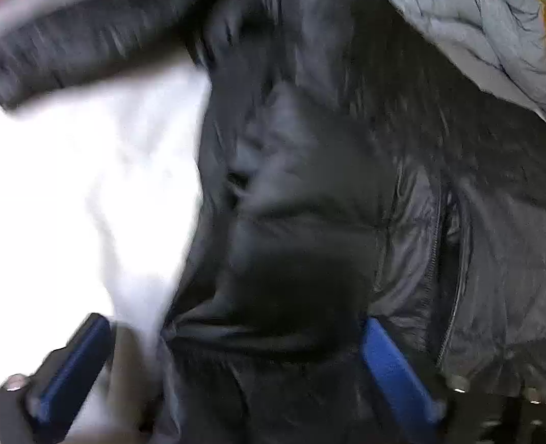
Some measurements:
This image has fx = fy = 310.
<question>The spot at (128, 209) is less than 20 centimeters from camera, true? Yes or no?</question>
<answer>yes</answer>
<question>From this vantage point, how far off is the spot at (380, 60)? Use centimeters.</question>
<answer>17.9</answer>
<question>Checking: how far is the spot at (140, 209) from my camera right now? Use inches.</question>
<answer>5.6</answer>
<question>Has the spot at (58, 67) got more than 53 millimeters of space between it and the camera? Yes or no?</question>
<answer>yes</answer>
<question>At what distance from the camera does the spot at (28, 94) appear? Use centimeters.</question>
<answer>13.2</answer>
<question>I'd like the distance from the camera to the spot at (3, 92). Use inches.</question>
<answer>4.7</answer>
